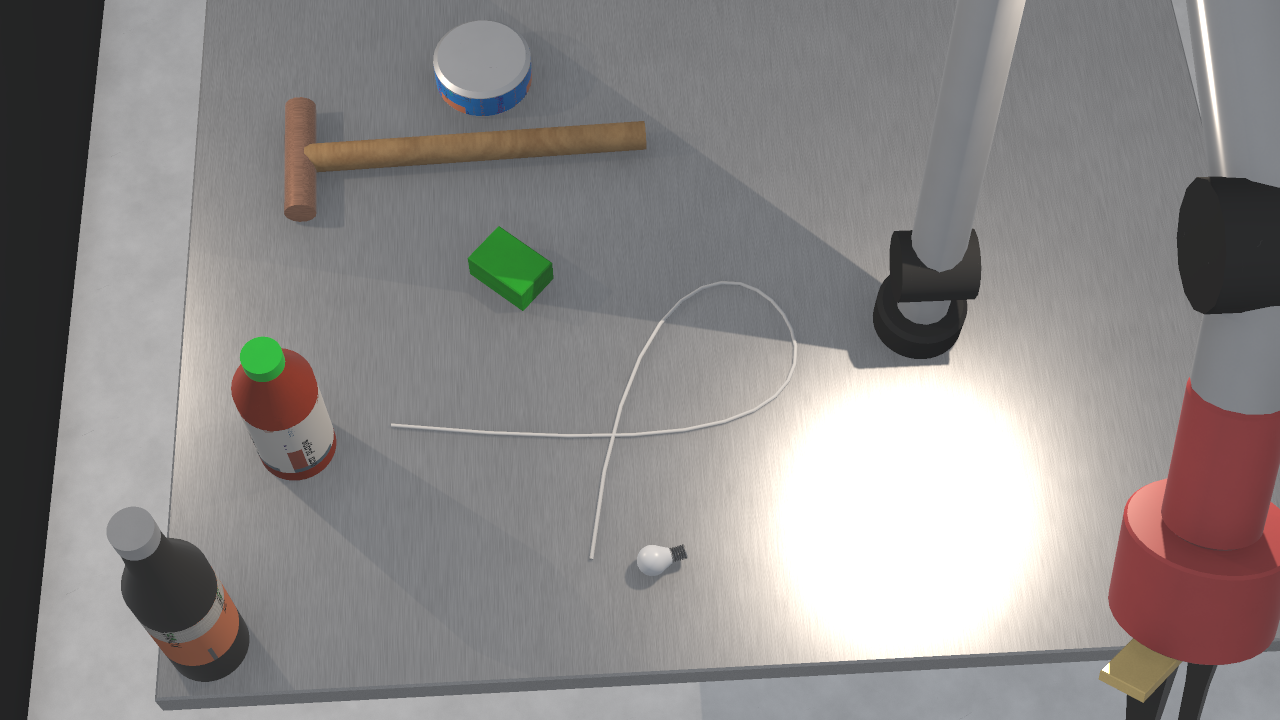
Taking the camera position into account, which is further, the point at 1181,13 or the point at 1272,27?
the point at 1181,13

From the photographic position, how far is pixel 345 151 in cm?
146.0

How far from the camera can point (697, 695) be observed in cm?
196.1

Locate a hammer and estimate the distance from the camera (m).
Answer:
(429, 150), 1.463 m

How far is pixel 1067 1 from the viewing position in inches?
61.86

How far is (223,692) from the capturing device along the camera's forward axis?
126.9 centimetres

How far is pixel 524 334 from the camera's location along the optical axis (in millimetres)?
1409

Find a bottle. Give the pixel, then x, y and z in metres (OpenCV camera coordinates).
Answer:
(283,410), at (-0.259, 0.037, 1.249)

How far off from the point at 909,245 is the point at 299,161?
1.706 ft

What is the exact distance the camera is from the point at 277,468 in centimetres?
133.0

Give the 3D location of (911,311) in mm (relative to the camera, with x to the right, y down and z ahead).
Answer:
(216, -39, 1366)

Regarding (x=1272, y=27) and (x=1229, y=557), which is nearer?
(x=1272, y=27)

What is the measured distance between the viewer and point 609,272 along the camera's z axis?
1436mm

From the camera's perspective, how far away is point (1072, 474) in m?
1.355

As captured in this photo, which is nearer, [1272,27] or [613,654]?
[1272,27]

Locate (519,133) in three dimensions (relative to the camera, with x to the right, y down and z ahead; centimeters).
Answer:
(-10.3, -19.4, 146.9)

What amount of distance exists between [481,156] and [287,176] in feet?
0.539

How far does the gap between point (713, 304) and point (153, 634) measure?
0.519m

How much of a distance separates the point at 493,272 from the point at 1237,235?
813 millimetres
